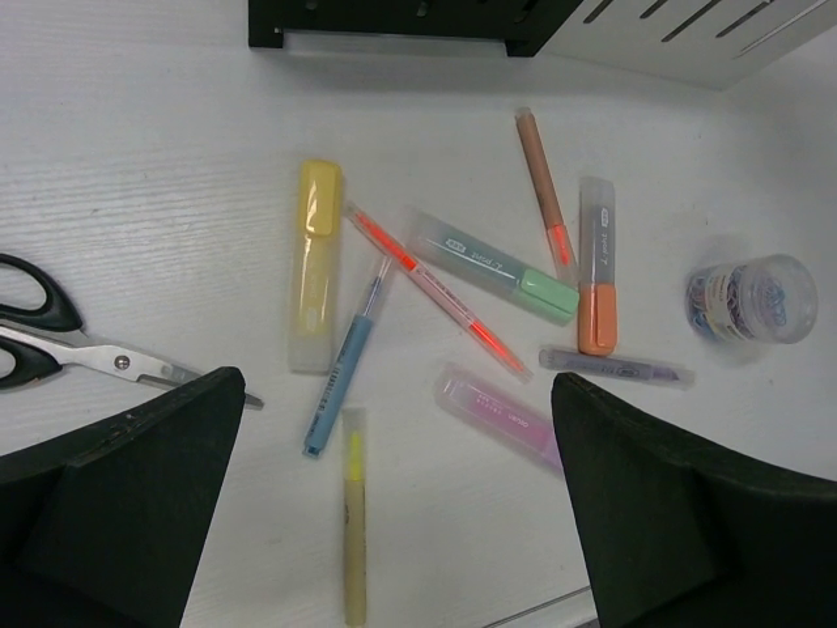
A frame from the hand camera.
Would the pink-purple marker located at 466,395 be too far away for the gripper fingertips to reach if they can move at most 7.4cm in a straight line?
yes
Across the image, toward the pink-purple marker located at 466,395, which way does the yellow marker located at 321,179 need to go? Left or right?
right
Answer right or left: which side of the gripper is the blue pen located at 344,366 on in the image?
left
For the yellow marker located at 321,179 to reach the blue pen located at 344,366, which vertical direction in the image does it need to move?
down
